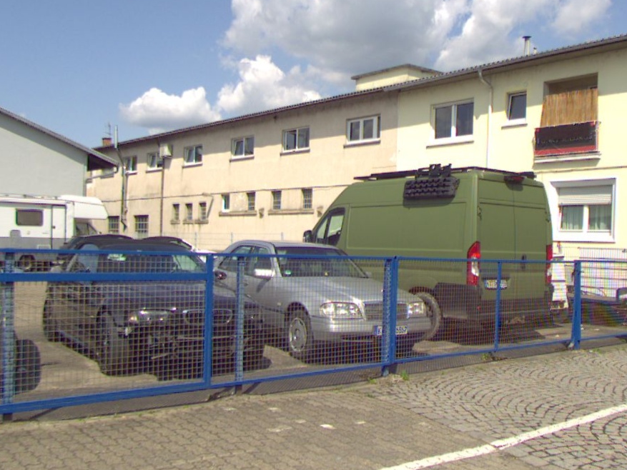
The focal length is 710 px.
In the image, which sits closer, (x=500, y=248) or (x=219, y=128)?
(x=500, y=248)

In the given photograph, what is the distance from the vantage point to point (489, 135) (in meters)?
23.5

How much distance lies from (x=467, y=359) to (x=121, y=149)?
39055mm

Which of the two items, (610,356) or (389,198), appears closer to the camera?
(610,356)

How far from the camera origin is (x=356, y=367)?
727 cm

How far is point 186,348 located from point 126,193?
3851cm

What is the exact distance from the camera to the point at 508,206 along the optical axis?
1061 centimetres

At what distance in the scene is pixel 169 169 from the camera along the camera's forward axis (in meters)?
40.1

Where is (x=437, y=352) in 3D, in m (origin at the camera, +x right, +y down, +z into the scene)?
(1.59, 1.46, 9.11)

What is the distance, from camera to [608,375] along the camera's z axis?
26.5 feet

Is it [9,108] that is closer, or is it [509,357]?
[509,357]

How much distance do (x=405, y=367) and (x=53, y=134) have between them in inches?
1158

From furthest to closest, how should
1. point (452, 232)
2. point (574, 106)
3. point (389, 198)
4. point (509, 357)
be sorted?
point (574, 106) > point (389, 198) > point (452, 232) > point (509, 357)

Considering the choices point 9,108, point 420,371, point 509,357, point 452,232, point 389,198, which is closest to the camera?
point 420,371

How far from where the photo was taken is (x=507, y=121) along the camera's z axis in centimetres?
2310

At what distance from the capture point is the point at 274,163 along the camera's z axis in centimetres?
3261

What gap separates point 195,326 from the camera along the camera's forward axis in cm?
603

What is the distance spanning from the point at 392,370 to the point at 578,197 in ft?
50.5

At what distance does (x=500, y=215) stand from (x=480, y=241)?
63 cm

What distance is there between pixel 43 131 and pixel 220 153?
8384mm

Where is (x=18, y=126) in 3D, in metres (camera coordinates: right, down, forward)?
(-13.63, -4.80, 33.04)

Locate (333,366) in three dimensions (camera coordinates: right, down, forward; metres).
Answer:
(0.22, 1.41, 7.90)

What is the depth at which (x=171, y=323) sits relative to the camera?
706 centimetres
